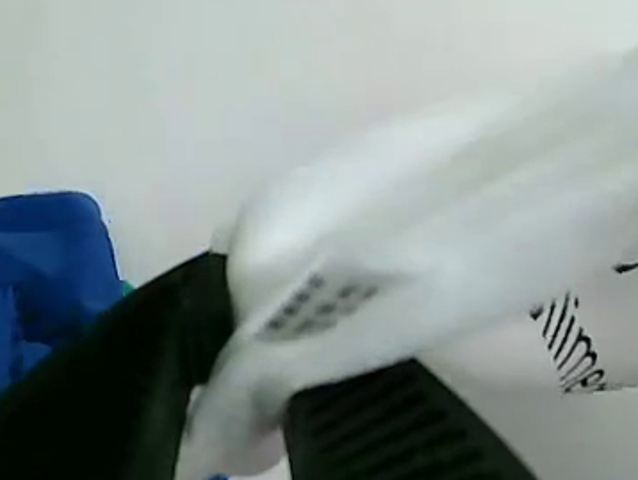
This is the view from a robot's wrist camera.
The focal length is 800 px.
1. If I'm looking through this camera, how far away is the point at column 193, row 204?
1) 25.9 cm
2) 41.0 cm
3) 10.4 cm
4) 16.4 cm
2
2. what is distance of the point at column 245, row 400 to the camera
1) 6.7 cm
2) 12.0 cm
2
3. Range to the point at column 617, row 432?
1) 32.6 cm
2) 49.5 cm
1
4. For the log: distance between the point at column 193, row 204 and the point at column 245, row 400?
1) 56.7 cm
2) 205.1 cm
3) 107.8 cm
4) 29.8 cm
4
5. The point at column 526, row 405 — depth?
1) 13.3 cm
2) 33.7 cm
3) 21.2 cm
2
